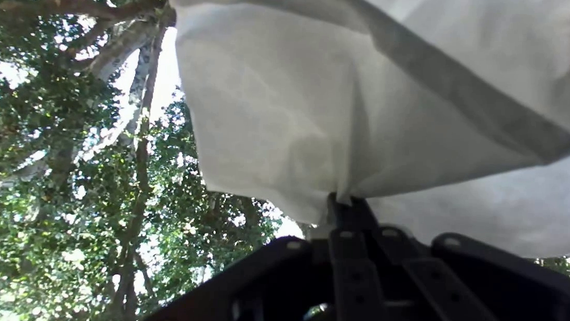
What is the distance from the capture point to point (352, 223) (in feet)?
0.451

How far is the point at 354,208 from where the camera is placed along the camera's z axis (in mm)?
150

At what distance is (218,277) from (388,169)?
9.3 centimetres

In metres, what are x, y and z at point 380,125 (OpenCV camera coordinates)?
(0.041, -0.015, 0.163)

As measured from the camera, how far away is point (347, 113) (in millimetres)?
160

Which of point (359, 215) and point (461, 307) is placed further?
point (359, 215)

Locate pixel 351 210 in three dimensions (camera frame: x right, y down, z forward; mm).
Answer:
(26, 20, 148)

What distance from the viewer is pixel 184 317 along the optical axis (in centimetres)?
8.8

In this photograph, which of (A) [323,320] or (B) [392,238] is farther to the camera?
(B) [392,238]

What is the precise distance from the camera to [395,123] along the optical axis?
0.162 m

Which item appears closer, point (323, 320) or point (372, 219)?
point (323, 320)

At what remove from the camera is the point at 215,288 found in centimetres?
9.9

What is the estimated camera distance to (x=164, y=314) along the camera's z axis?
0.089 meters

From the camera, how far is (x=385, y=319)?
0.080m

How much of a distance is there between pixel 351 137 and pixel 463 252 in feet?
0.210

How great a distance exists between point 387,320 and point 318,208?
96 millimetres

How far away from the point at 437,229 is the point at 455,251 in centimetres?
7.8
